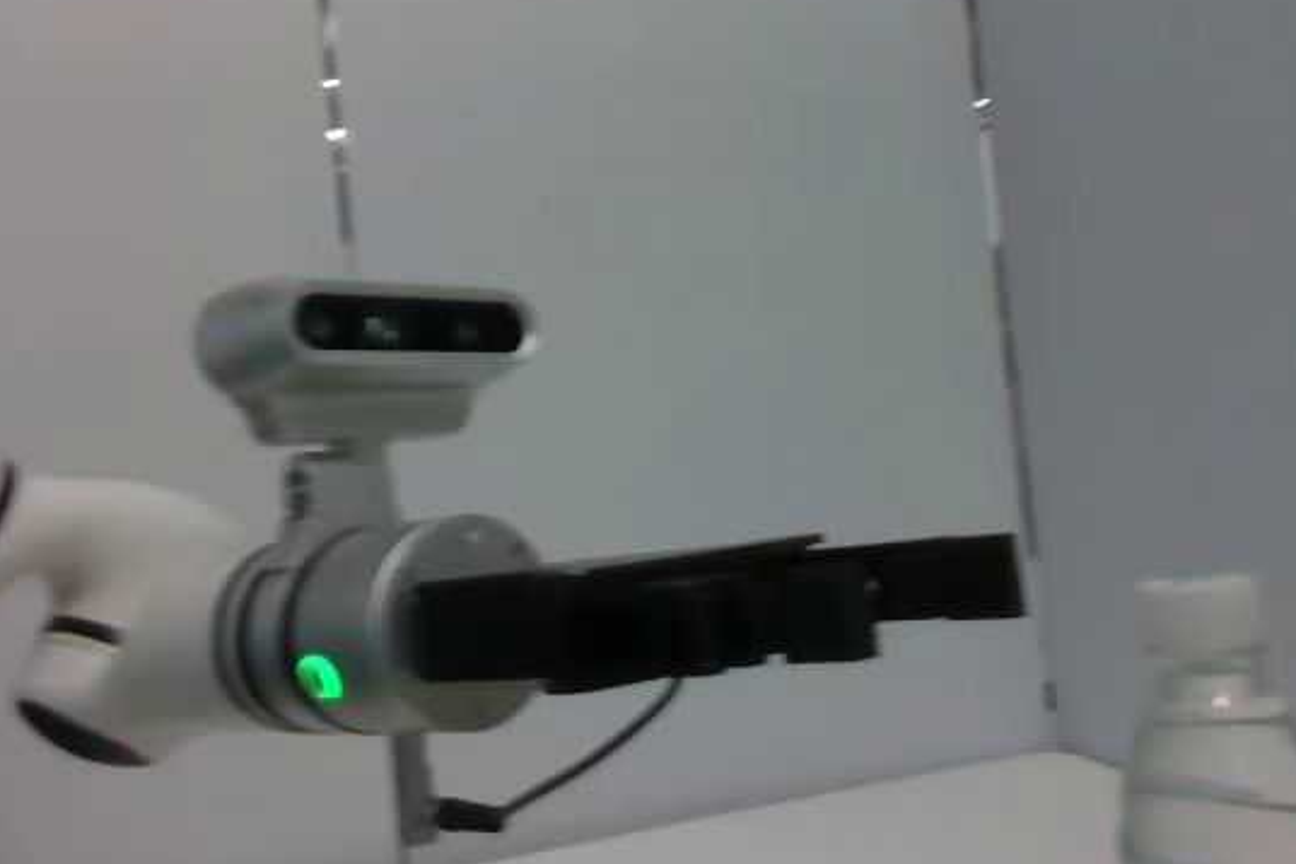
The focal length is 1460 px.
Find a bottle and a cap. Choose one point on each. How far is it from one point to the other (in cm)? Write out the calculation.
Bottle: pixel (1227, 807), depth ≈ 37.8 cm
Cap: pixel (1195, 614), depth ≈ 38.7 cm
Gap in the image plane ≈ 4.8 cm
Depth gap = 38.7 − 37.8 = 0.9 cm
Total distance = √(gap in the image plane² + depth gap²) = √(4.8² + 0.9²) = 4.9 cm
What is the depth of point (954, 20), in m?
0.94
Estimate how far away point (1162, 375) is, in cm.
79.5
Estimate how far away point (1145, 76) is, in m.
0.79
